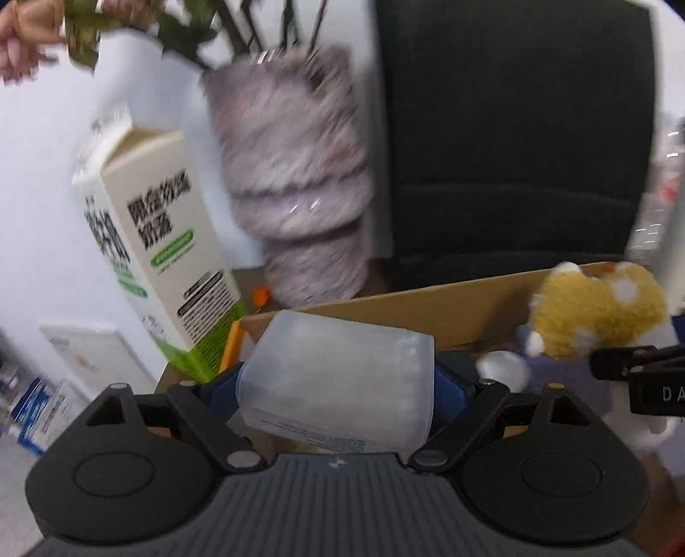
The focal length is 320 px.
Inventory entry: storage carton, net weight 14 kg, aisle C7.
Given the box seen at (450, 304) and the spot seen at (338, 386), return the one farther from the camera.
The box.
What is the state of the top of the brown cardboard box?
Open at the top
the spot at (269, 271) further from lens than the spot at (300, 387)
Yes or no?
Yes.
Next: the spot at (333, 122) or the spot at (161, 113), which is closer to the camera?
The spot at (333, 122).
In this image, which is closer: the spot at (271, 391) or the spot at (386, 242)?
The spot at (271, 391).
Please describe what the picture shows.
The picture shows a black gripper with a translucent plastic object between its jaws, in front of a cardboard box containing a yellow and white plush item, with a white and green carton and a marbled vase of flowers behind.
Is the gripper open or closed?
The gripper is open, with its jaws apart on either side of a translucent plastic object.
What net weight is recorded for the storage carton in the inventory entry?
14 kg
